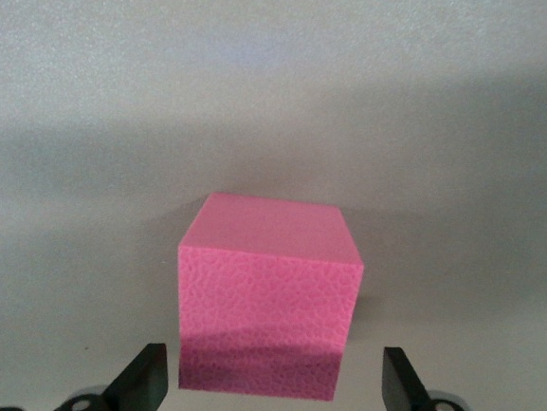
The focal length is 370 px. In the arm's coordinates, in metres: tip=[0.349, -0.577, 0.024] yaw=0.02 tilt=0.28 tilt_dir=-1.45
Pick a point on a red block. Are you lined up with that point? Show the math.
Red block: at (267, 293)
Spot straight below the gripper: (277, 319)
Offset right in the picture: about 0.000 m
Offset up in the picture: about 0.051 m
Picture right, in the arm's axes = (cos(yaw), sin(yaw)) = (cos(0.02), sin(0.02)) = (1.000, 0.020)
Picture up, in the arm's axes = (-sin(yaw), cos(yaw)) = (-0.020, 1.000)
Move = offset right * picture right + offset up * picture up = 0.000 * (1.000, 0.020) + 0.051 * (-0.020, 1.000) = (-0.001, 0.051) m
Goal = tip + move = (0.349, -0.577) + (-0.001, 0.051) = (0.348, -0.526) m
Length of the move = sqrt((-0.001)^2 + 0.051^2) = 0.051 m
Lined up (within 0.02 m)? 0.051 >= 0.02, so no
